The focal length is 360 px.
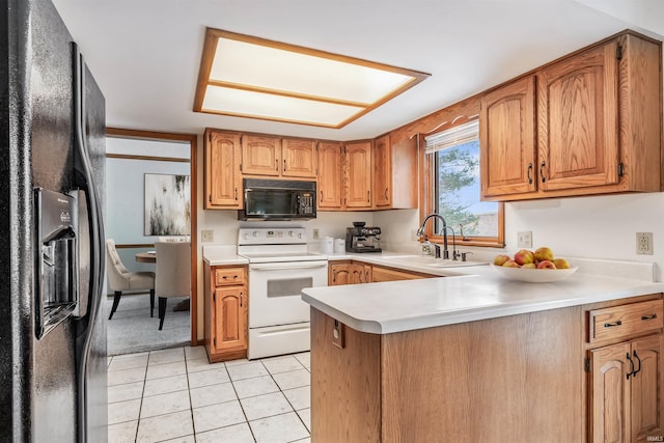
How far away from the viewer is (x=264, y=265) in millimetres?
3232

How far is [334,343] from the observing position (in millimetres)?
1350

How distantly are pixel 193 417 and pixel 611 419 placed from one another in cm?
224

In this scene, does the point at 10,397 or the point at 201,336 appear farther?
the point at 201,336

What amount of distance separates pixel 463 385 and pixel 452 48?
1.65m

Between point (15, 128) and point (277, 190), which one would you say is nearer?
point (15, 128)

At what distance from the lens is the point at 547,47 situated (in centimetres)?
189

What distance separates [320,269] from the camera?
348 centimetres

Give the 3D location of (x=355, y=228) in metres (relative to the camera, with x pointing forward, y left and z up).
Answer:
(4.05, -0.26, -0.08)

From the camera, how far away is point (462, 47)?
191 cm

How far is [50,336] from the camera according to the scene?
834 mm

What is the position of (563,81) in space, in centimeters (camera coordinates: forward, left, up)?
(199, -129, 78)

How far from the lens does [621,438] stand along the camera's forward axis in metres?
1.64

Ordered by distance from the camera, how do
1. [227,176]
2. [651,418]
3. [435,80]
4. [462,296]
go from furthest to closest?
[227,176], [435,80], [651,418], [462,296]

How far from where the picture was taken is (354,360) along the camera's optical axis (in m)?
1.23

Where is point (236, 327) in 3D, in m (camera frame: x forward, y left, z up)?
(3.21, 0.86, -0.95)

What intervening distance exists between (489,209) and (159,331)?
3.66 meters

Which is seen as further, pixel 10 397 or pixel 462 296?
pixel 462 296

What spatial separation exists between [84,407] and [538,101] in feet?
8.44

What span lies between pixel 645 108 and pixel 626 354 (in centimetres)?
119

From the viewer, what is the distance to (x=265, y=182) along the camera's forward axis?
11.8 feet

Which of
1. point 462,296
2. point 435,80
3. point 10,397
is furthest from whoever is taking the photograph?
point 435,80

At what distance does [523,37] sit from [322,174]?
2386mm
